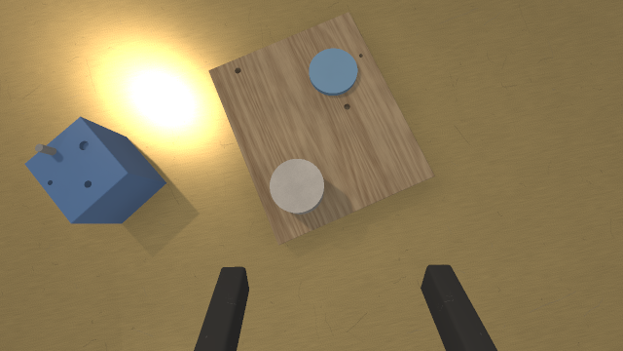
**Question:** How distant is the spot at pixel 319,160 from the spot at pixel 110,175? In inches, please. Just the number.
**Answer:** 7.8

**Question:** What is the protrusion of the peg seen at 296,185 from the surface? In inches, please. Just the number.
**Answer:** 1.6

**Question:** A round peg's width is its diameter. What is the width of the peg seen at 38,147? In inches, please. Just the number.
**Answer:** 0.3

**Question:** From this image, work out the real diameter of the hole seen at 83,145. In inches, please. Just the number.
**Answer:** 0.4

